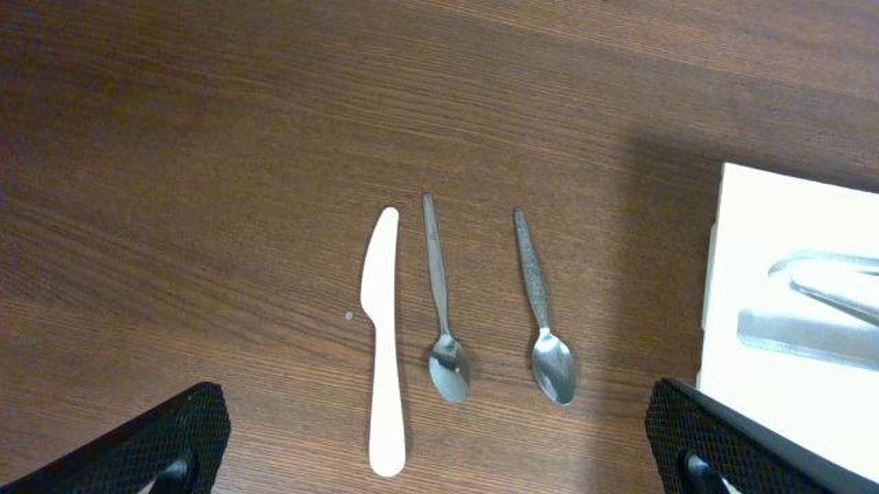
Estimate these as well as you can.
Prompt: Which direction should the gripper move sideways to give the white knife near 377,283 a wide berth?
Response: right

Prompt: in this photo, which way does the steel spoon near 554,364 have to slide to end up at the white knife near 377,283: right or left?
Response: left

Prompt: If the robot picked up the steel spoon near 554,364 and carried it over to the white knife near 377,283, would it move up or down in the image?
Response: up

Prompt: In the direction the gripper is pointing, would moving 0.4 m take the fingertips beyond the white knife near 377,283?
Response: yes

